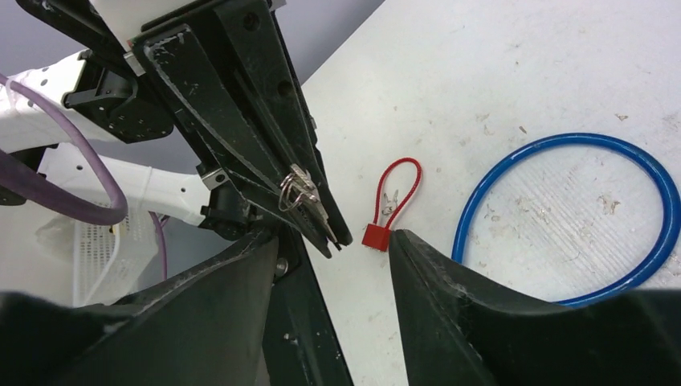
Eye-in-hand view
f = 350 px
spatial distance the surface at 492,120 to the surface at 30,236 (cm): 271.3
nearer the camera, the surface at 250,315 or the surface at 589,215: surface at 250,315
farther item, the surface at 30,236 vs the surface at 295,18: surface at 30,236
the surface at 54,149 distance to camera (cm): 40.7
the surface at 492,120 depth (cm): 44.1
viewer distance to the surface at 508,257 (cm): 37.7
